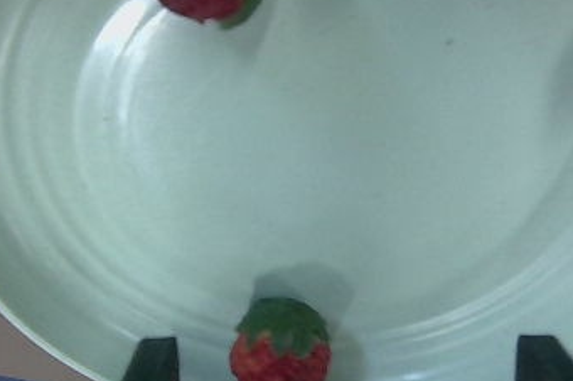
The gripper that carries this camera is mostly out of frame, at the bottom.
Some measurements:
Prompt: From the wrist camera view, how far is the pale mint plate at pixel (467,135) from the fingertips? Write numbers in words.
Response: three inches

